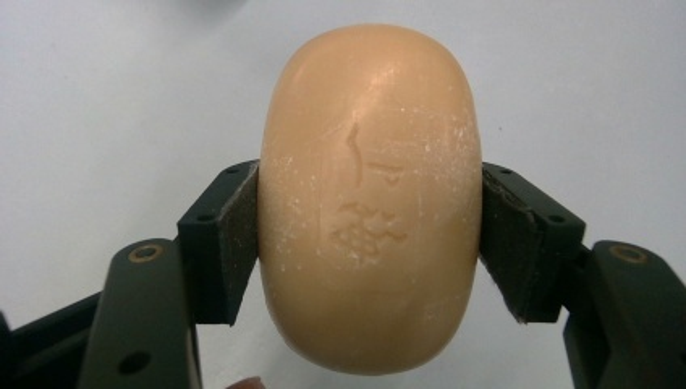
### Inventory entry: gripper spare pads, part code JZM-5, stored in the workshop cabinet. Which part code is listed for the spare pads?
JZM-5

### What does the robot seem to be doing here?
It seems to be gripping an object, perhaps to pick it up or put it down.

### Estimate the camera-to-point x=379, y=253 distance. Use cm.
about 7.4 cm

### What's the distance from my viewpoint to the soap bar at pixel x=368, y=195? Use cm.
about 7.3 cm

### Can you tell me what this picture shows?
A rounded, bar-shaped object with engraved markings is held between two dark gripper fingers above a plain, pale surface.

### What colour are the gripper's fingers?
They are black or very dark grey.

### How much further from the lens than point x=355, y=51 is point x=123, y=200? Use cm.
about 10.8 cm

